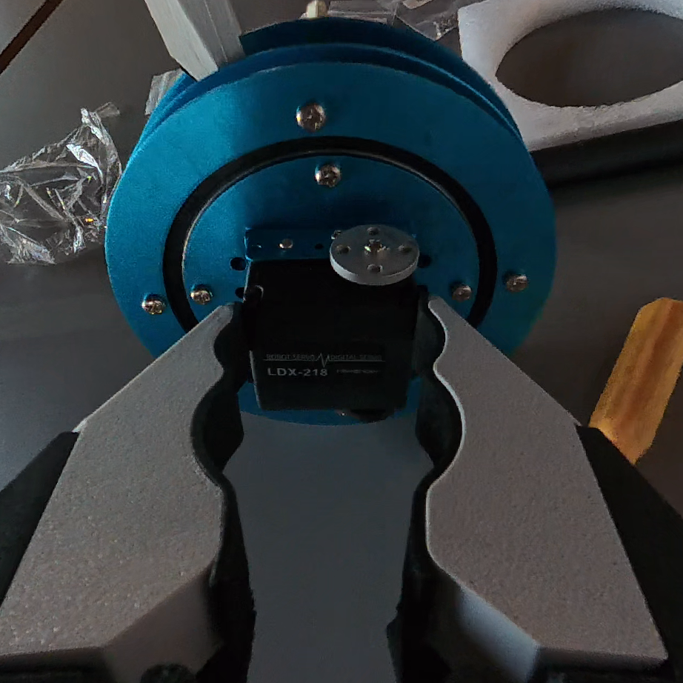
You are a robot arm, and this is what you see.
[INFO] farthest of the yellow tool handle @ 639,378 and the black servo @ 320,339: The yellow tool handle.
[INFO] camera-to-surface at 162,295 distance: 16cm.
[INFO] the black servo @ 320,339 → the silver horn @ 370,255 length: 2cm.
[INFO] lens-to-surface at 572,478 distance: 8cm.
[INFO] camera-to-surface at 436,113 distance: 13cm.
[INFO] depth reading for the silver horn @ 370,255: 13cm.
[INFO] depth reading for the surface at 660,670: 6cm.
